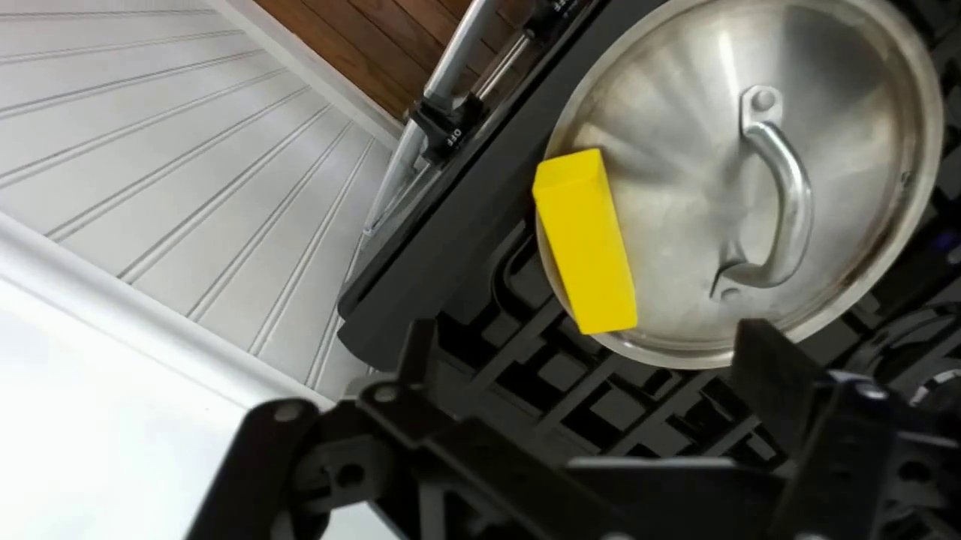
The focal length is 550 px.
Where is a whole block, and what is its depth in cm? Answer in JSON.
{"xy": [586, 244], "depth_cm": 23.0}
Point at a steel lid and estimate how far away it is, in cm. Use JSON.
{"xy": [676, 202], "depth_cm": 25.6}
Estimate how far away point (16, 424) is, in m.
0.277
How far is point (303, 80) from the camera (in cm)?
95.4
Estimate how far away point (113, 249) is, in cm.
34.8
